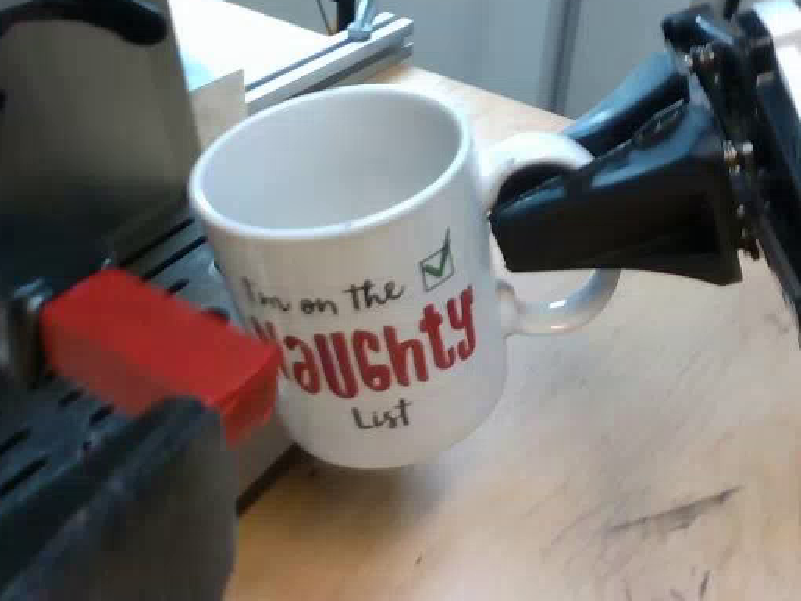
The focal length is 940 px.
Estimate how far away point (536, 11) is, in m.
1.432
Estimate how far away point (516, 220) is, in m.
0.280
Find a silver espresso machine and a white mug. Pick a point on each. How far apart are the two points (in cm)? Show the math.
Silver espresso machine: pixel (91, 120), depth ≈ 41.4 cm
White mug: pixel (341, 202), depth ≈ 31.5 cm
Gap across the image ≈ 13.1 cm
Depth gap = 41.4 − 31.5 = 9.9 cm
Total distance = √(gap across the image² + depth gap²) = √(13.1² + 9.9²) = 16.4 cm
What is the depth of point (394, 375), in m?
0.273
